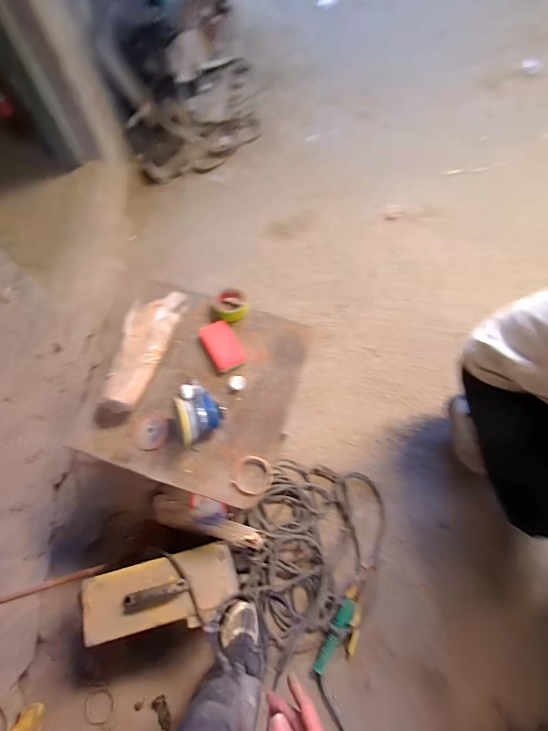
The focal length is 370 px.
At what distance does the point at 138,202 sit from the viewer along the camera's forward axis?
198.3 cm

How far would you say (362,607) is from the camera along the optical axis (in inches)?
42.62

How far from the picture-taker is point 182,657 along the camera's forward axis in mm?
1085

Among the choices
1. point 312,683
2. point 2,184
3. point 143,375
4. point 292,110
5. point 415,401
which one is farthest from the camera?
point 292,110

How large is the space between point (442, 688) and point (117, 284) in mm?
1831

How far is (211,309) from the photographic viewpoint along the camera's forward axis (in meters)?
1.075

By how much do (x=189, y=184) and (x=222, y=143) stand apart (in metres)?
0.397

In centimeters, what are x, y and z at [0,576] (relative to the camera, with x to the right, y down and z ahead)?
(-74.3, 57.8, 96.5)

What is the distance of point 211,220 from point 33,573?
151.9cm

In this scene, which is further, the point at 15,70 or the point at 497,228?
the point at 497,228

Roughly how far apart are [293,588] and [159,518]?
0.484 meters

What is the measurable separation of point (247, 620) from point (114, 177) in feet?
6.328

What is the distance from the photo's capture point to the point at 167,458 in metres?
0.884

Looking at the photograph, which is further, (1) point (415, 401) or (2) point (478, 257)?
(2) point (478, 257)

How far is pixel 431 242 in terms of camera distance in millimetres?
1786

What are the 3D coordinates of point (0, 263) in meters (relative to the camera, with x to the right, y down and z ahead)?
(-0.754, -0.277, 1.031)

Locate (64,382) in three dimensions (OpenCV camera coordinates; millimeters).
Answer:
(-729, 62, 1279)

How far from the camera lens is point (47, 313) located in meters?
1.195

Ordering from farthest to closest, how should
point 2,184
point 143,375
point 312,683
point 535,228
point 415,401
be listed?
point 535,228 > point 2,184 > point 415,401 > point 312,683 > point 143,375

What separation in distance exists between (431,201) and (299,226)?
0.707 metres

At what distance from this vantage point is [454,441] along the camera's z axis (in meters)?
1.297

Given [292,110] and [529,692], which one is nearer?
[529,692]

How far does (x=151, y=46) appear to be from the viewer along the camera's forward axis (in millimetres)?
1741
